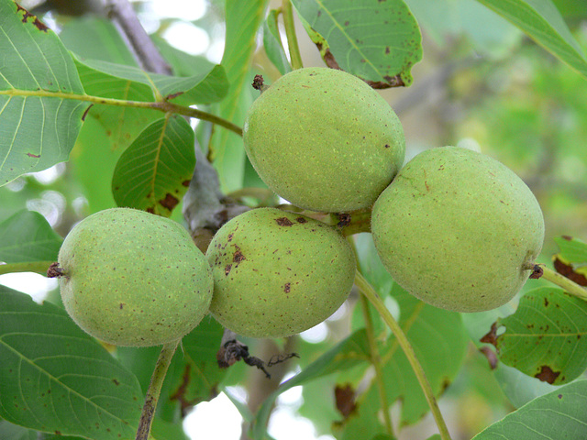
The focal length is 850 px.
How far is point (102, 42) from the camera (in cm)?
40.5
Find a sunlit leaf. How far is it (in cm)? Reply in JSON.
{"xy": [156, 167], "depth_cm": 28.4}
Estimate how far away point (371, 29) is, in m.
0.26
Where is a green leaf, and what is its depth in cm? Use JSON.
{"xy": [152, 82], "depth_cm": 26.4}
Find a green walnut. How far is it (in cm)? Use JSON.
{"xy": [458, 229], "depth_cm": 21.4}
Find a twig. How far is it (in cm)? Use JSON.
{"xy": [377, 365], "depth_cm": 30.9}
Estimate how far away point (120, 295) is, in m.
0.21
